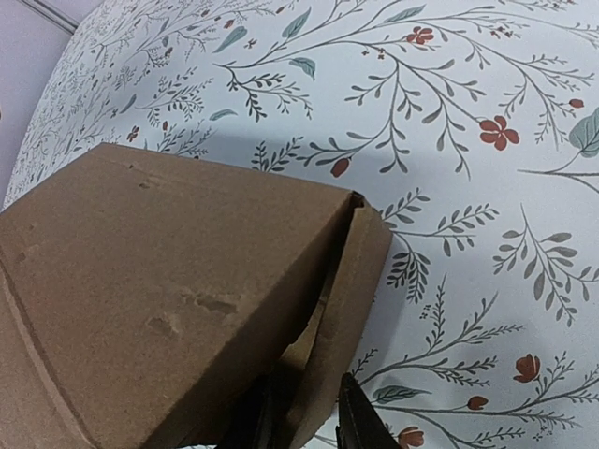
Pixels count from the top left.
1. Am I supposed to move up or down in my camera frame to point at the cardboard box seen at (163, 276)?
up
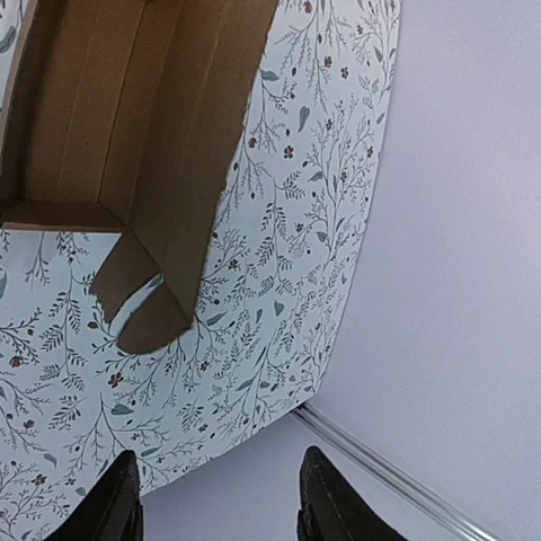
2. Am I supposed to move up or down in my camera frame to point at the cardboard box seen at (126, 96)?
up
